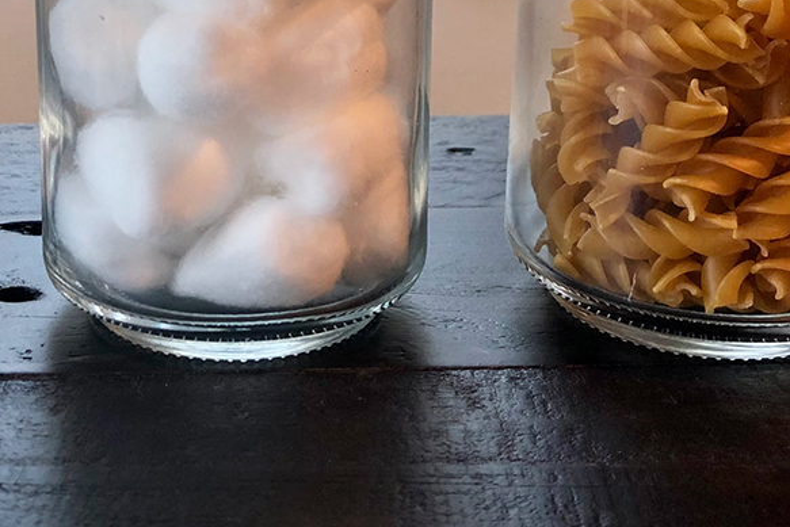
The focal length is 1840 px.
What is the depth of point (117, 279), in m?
0.40
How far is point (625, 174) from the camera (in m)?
0.39
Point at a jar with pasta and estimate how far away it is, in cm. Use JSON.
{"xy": [724, 76], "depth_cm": 38.5}
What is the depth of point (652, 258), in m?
0.40
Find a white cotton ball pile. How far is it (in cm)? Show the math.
Location: (237, 129)
Edge pixels: (58, 80), (407, 174)
Apparent size = √((407 - 58)² + (174 - 80)²) = 361 px
Actual size ≈ 7.7 cm
Distance from the camera = focal length · actual size / apparent size = 1840 · 7.7 / 361 = 39.2 cm
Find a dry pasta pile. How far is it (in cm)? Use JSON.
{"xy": [724, 137], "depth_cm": 38.8}
